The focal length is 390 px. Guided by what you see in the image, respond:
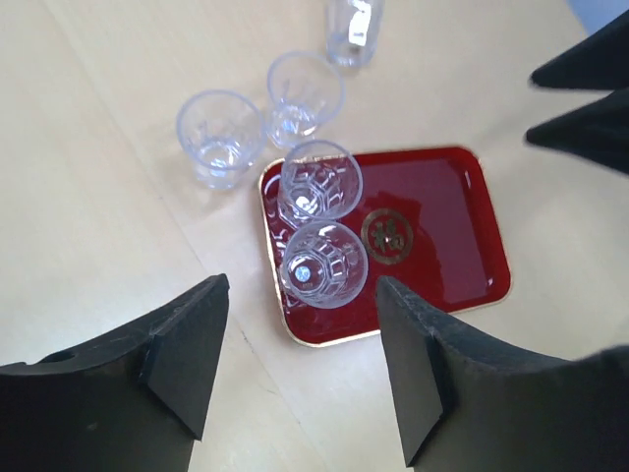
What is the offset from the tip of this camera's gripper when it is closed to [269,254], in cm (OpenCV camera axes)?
(-3.4, -0.6, 17.4)

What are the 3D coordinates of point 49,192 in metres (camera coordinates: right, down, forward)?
(-0.213, -0.039, 0.303)

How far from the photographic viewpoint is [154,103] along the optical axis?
1.120ft

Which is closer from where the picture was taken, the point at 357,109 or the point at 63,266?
the point at 63,266

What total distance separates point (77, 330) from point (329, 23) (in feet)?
1.160

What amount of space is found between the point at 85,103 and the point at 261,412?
11.77 inches

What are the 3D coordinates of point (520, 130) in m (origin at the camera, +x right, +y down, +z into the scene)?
(0.243, -0.133, 0.456)

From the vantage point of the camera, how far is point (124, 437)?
72 millimetres

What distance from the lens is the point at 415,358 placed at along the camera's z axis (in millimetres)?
97

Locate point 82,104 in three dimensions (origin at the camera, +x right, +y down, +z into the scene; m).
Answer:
(-0.200, -0.116, 0.324)

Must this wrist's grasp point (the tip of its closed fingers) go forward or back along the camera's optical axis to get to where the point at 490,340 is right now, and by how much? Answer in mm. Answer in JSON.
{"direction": "back", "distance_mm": 66}

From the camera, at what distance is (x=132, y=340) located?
84mm

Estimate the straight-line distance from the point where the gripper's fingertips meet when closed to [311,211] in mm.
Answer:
194

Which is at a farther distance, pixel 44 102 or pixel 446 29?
pixel 446 29

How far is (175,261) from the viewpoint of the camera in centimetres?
31.9

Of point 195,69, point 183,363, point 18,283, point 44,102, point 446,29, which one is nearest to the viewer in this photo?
point 183,363

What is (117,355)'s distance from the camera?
0.245 ft

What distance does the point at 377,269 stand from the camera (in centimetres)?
36.5

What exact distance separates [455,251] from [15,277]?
383 millimetres

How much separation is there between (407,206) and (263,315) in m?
0.178

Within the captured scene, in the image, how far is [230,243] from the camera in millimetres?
335

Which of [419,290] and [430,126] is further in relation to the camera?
[430,126]

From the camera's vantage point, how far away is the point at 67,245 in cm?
29.9

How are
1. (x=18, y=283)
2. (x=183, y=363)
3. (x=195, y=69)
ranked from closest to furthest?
1. (x=183, y=363)
2. (x=18, y=283)
3. (x=195, y=69)

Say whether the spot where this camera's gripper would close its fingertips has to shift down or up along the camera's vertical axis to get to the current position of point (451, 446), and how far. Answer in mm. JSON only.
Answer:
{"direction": "down", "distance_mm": 23}

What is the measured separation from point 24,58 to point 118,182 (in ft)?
0.427

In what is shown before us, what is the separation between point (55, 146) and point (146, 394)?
0.311 meters
